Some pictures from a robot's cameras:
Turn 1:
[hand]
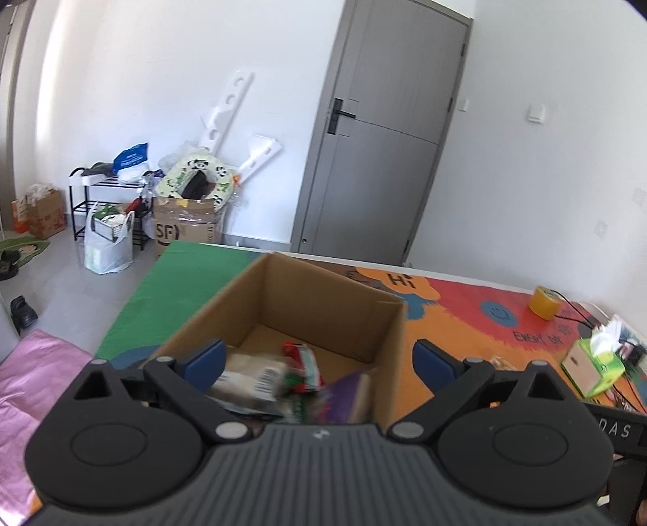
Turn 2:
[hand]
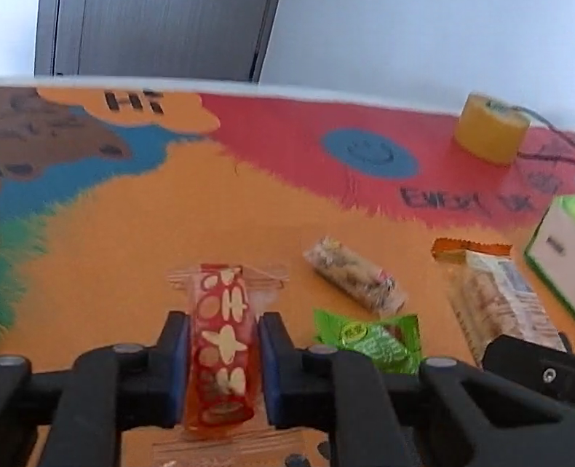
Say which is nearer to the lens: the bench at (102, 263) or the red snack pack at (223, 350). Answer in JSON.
{"value": "red snack pack"}

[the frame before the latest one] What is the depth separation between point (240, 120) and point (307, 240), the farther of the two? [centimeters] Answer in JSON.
{"value_cm": 45}

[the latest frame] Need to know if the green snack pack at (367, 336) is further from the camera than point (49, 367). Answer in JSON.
{"value": true}

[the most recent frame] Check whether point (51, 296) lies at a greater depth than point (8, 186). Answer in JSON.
{"value": false}

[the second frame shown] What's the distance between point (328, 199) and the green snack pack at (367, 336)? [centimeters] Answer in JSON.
{"value_cm": 17}

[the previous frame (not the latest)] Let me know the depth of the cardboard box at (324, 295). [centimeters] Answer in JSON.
{"value_cm": 31}

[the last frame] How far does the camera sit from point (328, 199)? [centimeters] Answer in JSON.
{"value_cm": 41}

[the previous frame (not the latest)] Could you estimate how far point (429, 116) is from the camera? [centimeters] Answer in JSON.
{"value_cm": 171}

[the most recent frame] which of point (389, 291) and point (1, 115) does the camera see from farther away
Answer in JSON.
{"value": "point (1, 115)"}

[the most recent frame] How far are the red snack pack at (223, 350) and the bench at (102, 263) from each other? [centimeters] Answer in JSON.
{"value_cm": 18}

